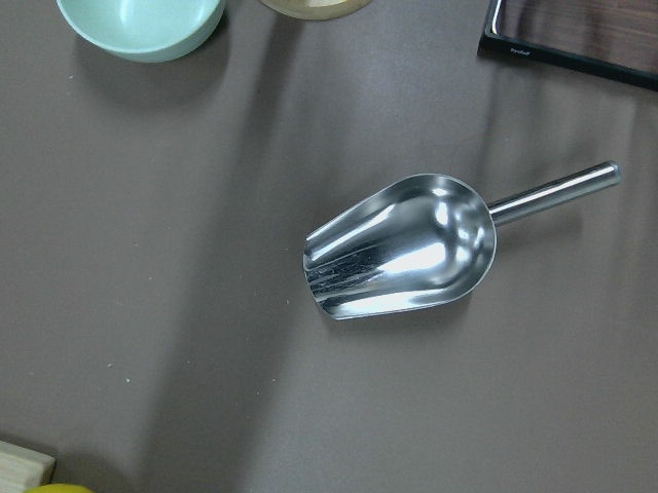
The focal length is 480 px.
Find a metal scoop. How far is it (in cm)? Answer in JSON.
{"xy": [414, 247], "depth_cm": 36.6}
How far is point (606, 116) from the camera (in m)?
0.396
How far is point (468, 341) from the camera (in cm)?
38.1
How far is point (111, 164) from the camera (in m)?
0.402
